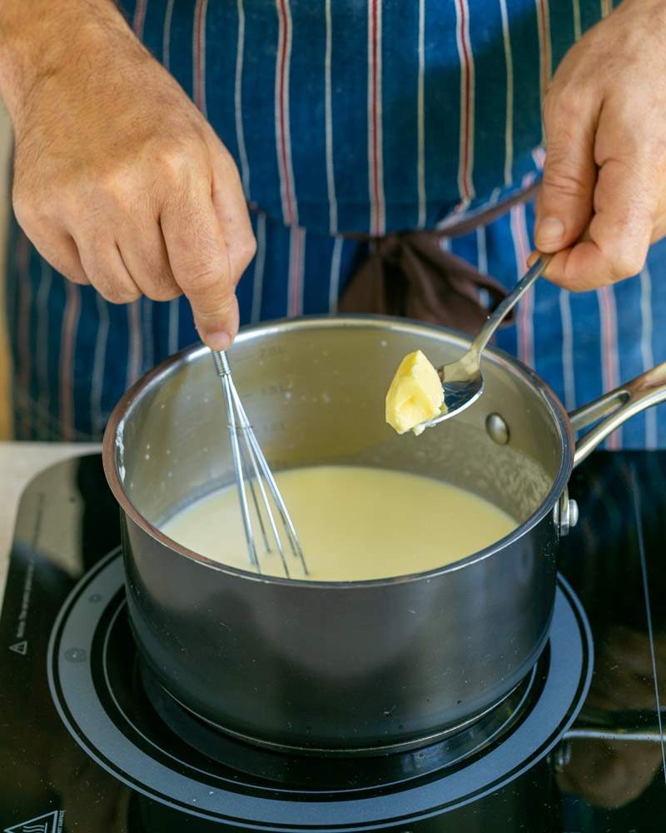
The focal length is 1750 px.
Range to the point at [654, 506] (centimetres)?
74.5 centimetres
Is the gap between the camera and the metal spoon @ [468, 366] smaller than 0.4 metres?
no
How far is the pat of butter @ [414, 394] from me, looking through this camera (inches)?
25.9 inches
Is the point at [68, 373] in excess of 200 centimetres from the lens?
no
